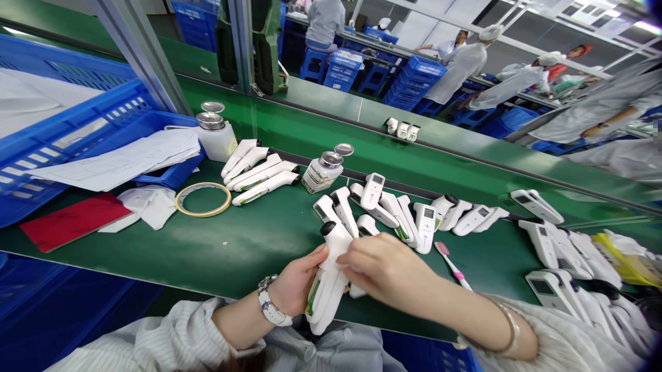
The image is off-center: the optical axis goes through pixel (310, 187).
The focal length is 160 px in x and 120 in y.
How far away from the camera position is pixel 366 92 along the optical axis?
8.878ft

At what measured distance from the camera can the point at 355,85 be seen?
2.738 meters

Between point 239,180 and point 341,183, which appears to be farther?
point 341,183

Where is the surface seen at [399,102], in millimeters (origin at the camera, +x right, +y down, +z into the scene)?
(1272, -1609, 2306)

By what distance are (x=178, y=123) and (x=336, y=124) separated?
19.83 inches

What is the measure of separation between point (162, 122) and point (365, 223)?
515 millimetres

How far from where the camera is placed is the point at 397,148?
24.29 inches

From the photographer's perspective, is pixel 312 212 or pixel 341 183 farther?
pixel 341 183

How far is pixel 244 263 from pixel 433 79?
2891 mm

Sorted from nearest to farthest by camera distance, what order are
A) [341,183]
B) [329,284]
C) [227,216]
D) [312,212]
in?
[329,284], [227,216], [312,212], [341,183]

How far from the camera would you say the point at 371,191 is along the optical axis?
1.132 ft

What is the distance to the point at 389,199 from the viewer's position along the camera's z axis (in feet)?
1.205

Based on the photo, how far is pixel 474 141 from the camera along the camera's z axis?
1065 mm

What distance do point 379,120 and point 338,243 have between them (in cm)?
73.5

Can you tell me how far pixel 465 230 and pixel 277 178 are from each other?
0.468m

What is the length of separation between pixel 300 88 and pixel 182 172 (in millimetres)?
761

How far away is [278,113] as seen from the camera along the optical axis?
0.661 metres

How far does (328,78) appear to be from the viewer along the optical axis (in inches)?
83.89

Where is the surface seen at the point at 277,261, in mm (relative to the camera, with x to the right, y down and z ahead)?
(-56, 164, 270)

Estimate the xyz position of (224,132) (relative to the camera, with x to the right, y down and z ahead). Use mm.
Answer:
(-155, -131, 292)

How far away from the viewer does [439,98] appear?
2318 millimetres

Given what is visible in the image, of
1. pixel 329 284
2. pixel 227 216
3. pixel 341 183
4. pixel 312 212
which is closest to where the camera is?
pixel 329 284
